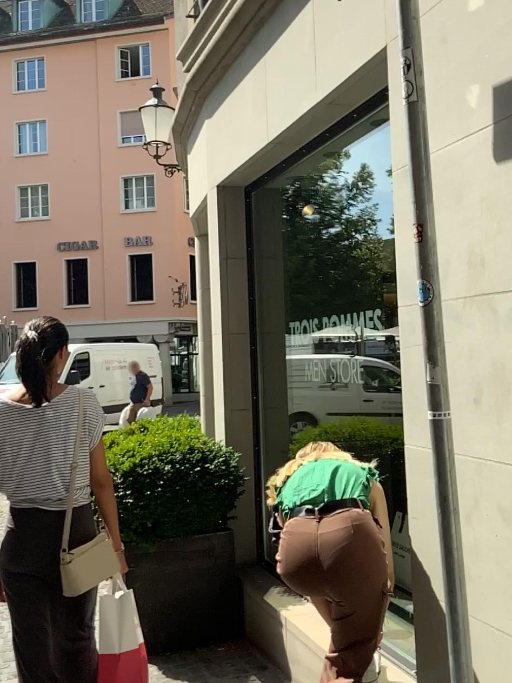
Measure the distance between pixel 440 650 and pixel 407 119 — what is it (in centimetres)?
162

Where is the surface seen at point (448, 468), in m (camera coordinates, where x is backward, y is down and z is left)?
(-2.58, 0.38, -0.58)

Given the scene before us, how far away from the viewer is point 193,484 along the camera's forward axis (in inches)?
185

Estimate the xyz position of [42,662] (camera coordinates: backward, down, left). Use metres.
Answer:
(-3.09, 1.12, 0.74)

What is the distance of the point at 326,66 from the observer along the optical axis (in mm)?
3429

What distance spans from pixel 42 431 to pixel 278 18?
7.06 feet

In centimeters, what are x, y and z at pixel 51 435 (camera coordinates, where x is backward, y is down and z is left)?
(-312, 34, 73)

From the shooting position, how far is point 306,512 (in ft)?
9.27

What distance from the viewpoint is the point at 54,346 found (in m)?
3.14

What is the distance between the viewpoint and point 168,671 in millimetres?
4329

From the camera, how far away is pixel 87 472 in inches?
126

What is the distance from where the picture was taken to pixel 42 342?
10.3ft

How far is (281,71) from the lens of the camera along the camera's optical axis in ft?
12.8

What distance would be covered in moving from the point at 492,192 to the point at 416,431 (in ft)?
2.53

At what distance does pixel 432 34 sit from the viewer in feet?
7.94
